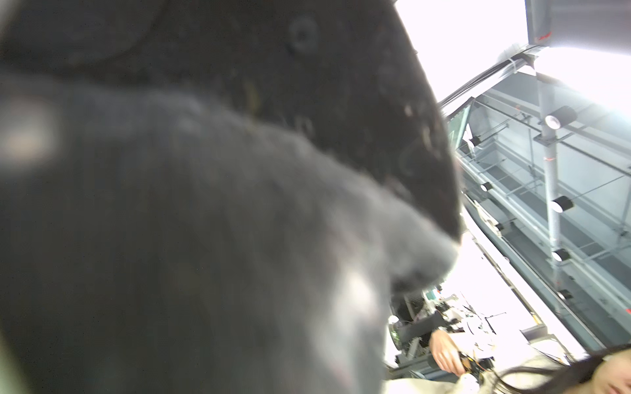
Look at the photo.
pixel (443, 50) distance to camera:
63.4 centimeters
camera depth of pixel (432, 18):
58.9 centimeters
pixel (495, 40) depth estimate:
63.2 centimeters
deeper object, pixel (569, 66) vs pixel (455, 253):
Pixel (569, 66)
pixel (431, 380) distance from viewpoint:
7.9 centimeters
